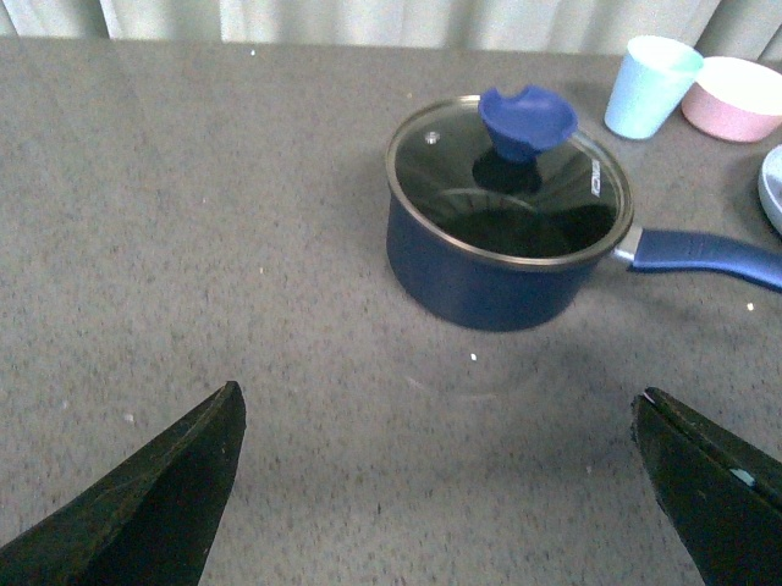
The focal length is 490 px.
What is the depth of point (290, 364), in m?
0.32
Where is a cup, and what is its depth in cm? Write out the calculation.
Location: (657, 72)
Edge pixels: (618, 77), (681, 99)
Size in the image = sqrt((681 - 618)**2 + (99 - 77)**2) = 67 px
True size ~ 6.5 cm
Distance from the camera = focal length * true size / size in the image = 490 * 6.5 / 67 = 47.5 cm
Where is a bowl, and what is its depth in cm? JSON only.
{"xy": [739, 116], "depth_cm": 51.0}
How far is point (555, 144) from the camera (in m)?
0.28
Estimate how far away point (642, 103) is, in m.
0.49
